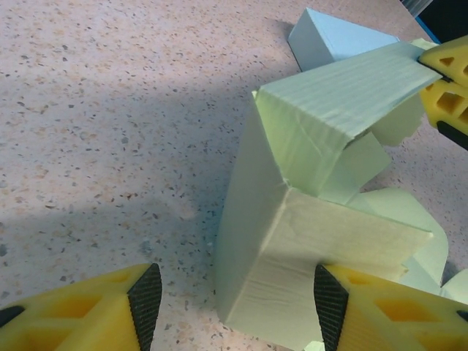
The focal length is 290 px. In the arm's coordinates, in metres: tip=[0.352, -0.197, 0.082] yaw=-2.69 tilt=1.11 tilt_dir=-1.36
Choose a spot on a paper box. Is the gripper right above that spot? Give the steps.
Paper box: pixel (307, 241)
Going straight down, the gripper lands at: (180, 309)
Offset right in the picture ≈ 0.016 m
Offset up in the picture ≈ 0.009 m
Picture right, in the arm's axes = (cos(yaw), sin(yaw)) = (cos(-2.69), sin(-2.69)) = (-0.900, -0.436)
Picture up, in the arm's axes = (-sin(yaw), cos(yaw)) = (0.436, -0.900)
Move = offset right * picture right + offset up * picture up = 0.016 * (-0.900, -0.436) + 0.009 * (0.436, -0.900) = (-0.010, -0.015) m
Goal = tip + move = (0.352, -0.197) + (-0.010, -0.015) = (0.342, -0.212) m
Distance to move = sqrt((-0.010)^2 + (-0.015)^2) = 0.018 m
Lined up (within 0.02 m)? 0.018 < 0.02, so yes
